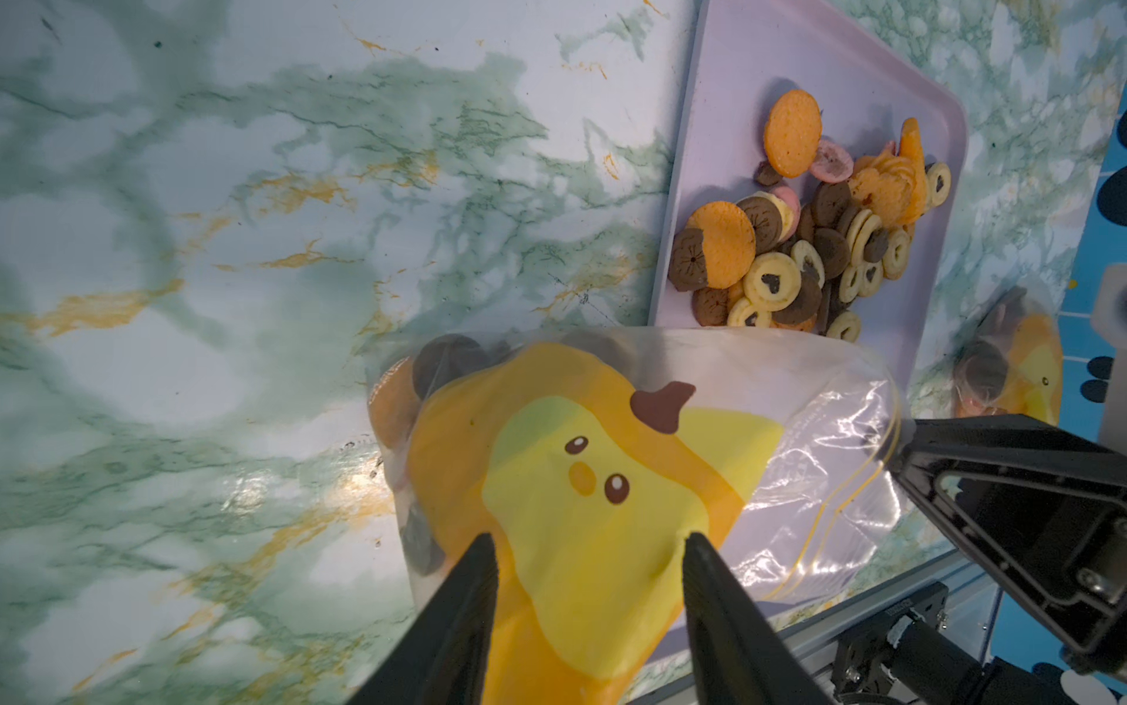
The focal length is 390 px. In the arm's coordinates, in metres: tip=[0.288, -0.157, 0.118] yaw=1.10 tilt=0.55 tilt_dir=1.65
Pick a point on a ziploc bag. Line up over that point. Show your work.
Ziploc bag: at (589, 444)
Going straight down, the gripper lands at: (582, 554)
Offset right in the picture ≈ 0.010 m
Offset up in the picture ≈ 0.018 m
Picture right, in the arm's axes = (cos(yaw), sin(yaw)) = (cos(1.10), sin(1.10)) = (0.454, 0.891)
Picture up, in the arm's axes = (-sin(yaw), cos(yaw)) = (-0.891, 0.454)
Move = offset right × picture right + offset up × picture up = 0.010 × (0.454, 0.891) + 0.018 × (-0.891, 0.454) = (-0.011, 0.017) m
Goal = tip + move = (0.288, -0.157) + (-0.011, 0.017) = (0.277, -0.140) m
Distance to move = √((-0.011)² + 0.017²) = 0.02025 m
Lined up to begin with (within 0.02 m)? 0.02025 ≥ 0.02, so no
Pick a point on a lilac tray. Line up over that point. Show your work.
Lilac tray: at (769, 47)
Going straight down, the gripper lands at: (582, 554)
Offset right in the picture ≈ 0.168 m
Offset up in the picture ≈ 0.172 m
Picture right, in the arm's axes = (cos(yaw), sin(yaw)) = (cos(1.10), sin(1.10)) = (0.454, 0.891)
Picture up, in the arm's axes = (-sin(yaw), cos(yaw)) = (-0.891, 0.454)
Move = offset right × picture right + offset up × picture up = 0.168 × (0.454, 0.891) + 0.172 × (-0.891, 0.454) = (-0.077, 0.228) m
Goal = tip + move = (0.288, -0.157) + (-0.077, 0.228) = (0.211, 0.071) m
Distance to move = √((-0.077)² + 0.228²) = 0.241 m
Lined up to begin with (within 0.02 m)? 0.241 ≥ 0.02, so no
